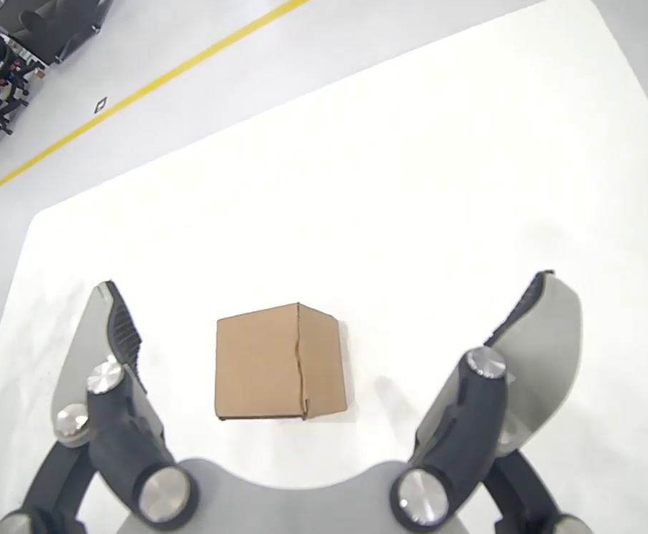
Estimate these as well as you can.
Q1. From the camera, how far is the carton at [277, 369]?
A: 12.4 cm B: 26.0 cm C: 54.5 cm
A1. B

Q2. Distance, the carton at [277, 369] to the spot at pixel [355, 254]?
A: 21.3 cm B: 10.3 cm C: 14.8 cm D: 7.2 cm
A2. C

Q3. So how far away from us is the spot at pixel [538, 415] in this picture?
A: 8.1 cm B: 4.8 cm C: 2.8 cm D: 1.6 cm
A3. A

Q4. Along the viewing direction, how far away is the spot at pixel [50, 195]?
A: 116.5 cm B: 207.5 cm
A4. B

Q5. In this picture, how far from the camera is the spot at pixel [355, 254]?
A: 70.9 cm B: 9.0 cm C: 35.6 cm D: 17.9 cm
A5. C

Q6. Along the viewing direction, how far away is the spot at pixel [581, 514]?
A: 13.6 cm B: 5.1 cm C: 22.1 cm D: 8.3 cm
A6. C

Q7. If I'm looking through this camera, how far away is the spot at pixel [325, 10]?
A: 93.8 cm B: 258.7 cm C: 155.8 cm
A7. C

